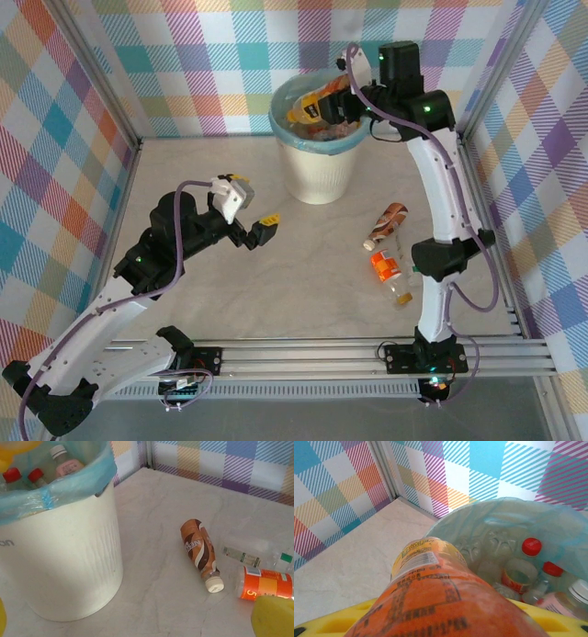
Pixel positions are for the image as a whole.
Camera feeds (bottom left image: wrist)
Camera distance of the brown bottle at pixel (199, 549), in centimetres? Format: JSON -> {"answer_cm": 50.9}
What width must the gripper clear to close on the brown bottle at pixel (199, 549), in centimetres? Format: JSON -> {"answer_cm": 5.0}
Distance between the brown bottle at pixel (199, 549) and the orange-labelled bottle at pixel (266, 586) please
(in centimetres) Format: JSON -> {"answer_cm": 13.5}
